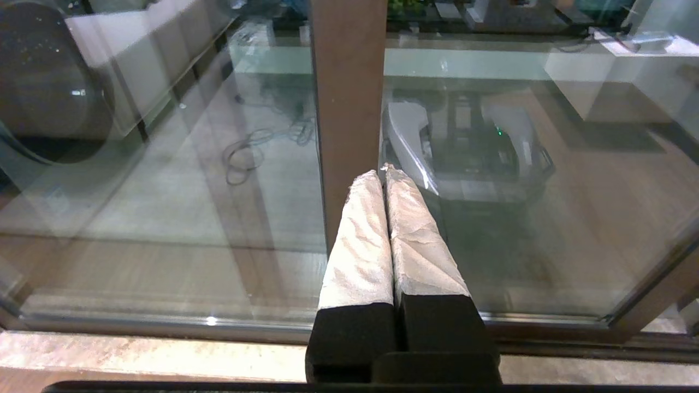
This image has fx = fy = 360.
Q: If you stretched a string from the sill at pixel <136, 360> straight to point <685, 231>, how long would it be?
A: My estimate is 127.8 centimetres.
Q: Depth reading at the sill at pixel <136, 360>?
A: I'd estimate 89.2 centimetres.
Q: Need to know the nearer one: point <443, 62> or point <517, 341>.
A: Point <443, 62>, I think.
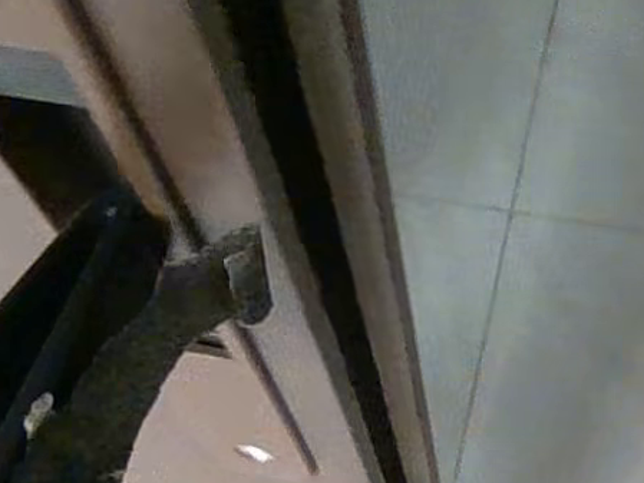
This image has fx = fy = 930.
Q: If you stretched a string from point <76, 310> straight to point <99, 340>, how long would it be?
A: My estimate is 0.8 centimetres.
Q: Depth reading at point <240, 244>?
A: I'd estimate 22.6 centimetres.
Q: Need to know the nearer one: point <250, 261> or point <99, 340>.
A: Point <99, 340>, I think.
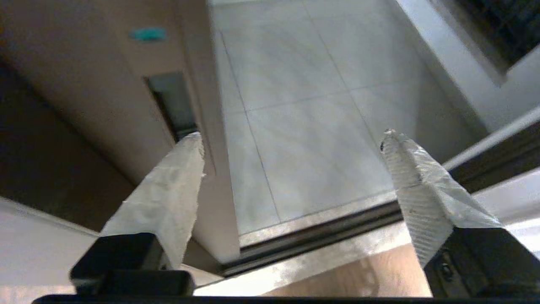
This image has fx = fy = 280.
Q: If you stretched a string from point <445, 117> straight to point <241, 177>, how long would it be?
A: My estimate is 133.6 centimetres.
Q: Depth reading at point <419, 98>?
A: I'd estimate 174.9 centimetres.
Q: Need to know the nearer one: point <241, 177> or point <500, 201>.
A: Point <500, 201>, I think.
